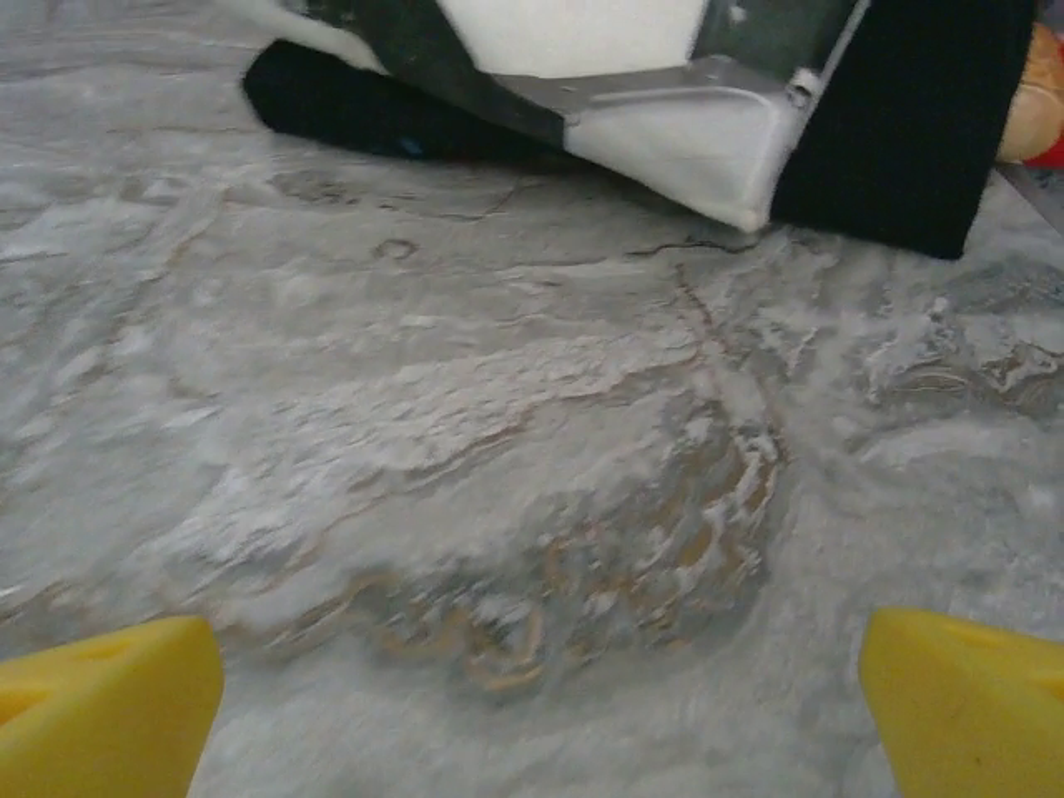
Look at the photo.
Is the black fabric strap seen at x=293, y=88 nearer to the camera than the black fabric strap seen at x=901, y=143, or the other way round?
The nearer one is the black fabric strap seen at x=901, y=143.
